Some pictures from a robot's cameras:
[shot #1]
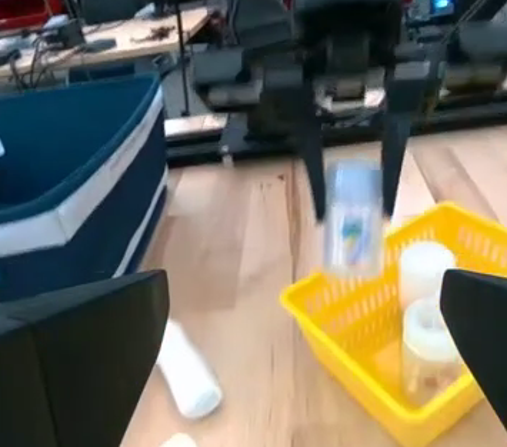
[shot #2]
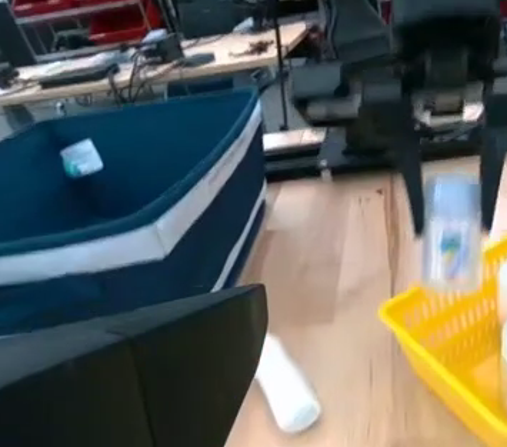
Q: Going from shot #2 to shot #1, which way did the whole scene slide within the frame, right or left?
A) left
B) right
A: A) left
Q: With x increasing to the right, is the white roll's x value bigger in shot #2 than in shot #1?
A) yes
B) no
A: A) yes
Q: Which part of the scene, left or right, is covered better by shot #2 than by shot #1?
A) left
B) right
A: A) left
